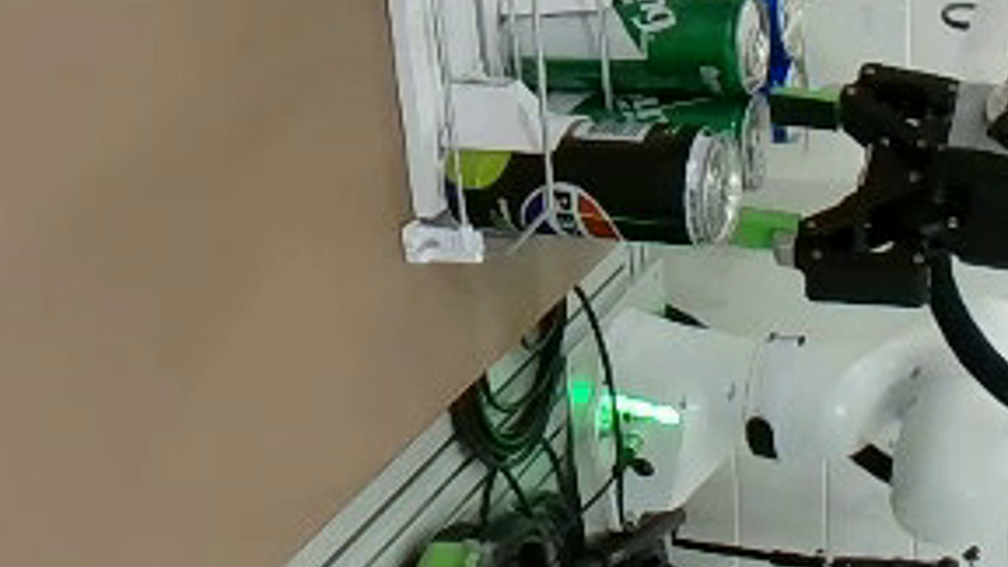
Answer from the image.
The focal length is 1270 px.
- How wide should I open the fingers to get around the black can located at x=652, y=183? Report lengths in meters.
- Approx. 0.051 meters.
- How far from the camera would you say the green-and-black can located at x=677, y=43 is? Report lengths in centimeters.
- Approx. 62.3 centimeters.
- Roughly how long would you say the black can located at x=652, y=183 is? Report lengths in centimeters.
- Approx. 13.5 centimeters.
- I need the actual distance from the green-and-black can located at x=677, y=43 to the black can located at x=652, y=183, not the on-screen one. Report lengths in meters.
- Approx. 0.093 meters.
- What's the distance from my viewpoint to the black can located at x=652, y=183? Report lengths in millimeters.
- Approx. 561 millimeters.
